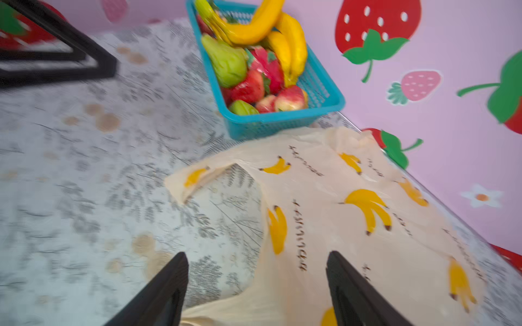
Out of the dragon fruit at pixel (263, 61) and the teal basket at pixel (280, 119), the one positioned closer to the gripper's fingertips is the teal basket.
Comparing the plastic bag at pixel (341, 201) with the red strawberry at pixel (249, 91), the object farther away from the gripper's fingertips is the red strawberry.
